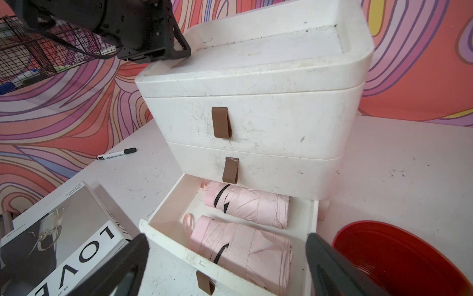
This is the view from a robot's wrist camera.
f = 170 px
With respect to the gripper, is the red bowl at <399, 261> located on the left or on the right?
right
How far does the brown drawer handle at <222, 128> sit from the gripper fingertips? Measure in millimetres. A rough figure will do. Just the number.
131
Give the vertical distance between the gripper's pointing direction and the red bowl in the hand-mounted camera view. Measure in millimetres. A rough figure will do. Just the number. Positive means up.
-90
how far is the red bowl in front of gripper along the direction its pointing
Measure in millimetres. A rough figure will do. Just the number.
45
